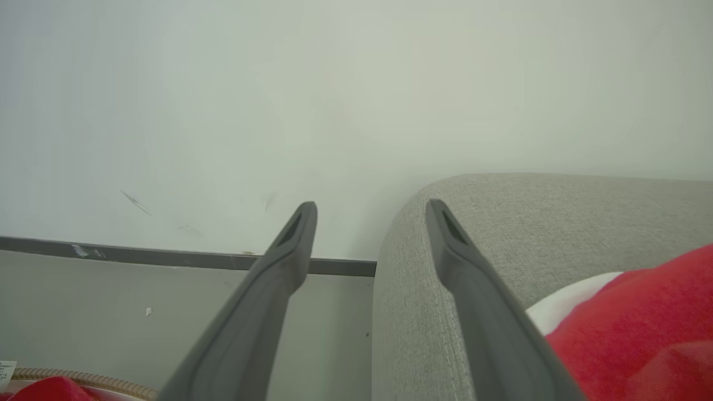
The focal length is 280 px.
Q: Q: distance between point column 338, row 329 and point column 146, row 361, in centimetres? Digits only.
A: 32.0
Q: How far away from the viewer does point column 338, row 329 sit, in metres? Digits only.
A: 0.493
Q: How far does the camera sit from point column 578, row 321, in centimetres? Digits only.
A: 12.4
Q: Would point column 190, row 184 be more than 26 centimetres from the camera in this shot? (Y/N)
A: Y
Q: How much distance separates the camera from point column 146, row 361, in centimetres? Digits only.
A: 43.3
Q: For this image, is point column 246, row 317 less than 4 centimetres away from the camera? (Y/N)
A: N
